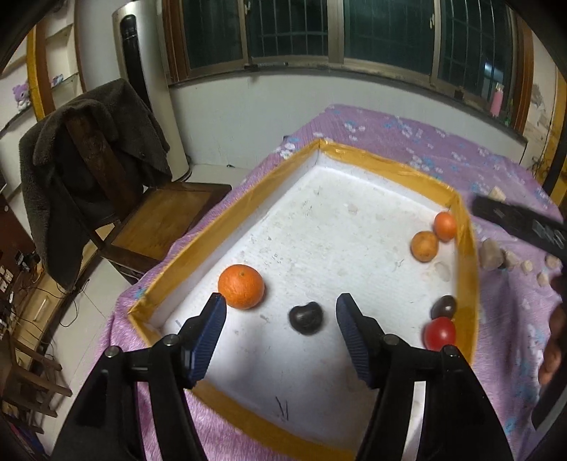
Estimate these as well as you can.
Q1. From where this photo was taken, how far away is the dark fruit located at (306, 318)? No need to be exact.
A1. 0.14 meters

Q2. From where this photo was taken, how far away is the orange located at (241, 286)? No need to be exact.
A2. 0.15 meters

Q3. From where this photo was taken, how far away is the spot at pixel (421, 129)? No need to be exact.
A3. 0.48 meters

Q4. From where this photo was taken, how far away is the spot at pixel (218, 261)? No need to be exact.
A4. 0.19 meters

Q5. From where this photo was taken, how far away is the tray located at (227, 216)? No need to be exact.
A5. 0.18 meters

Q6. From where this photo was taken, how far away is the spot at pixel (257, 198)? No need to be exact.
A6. 0.21 meters

